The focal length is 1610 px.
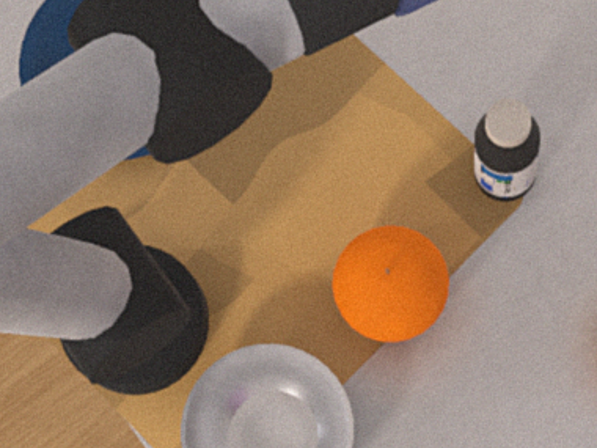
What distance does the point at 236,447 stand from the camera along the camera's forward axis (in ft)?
3.82

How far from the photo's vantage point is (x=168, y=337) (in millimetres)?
1100

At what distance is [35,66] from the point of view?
1.24 m

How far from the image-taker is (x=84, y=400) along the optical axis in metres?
2.14

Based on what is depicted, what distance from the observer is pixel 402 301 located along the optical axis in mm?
1107

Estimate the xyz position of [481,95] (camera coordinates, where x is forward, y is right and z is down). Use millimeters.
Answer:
(1210, 137, -97)

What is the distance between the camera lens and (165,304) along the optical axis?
3.462 ft

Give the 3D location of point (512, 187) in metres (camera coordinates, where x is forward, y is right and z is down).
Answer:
(1.150, 0.153, -0.026)

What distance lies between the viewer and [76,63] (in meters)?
0.87

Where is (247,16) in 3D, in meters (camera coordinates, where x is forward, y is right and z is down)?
(0.895, -0.028, -0.115)

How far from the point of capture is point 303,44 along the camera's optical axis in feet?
3.00

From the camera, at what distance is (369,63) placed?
48.21 inches
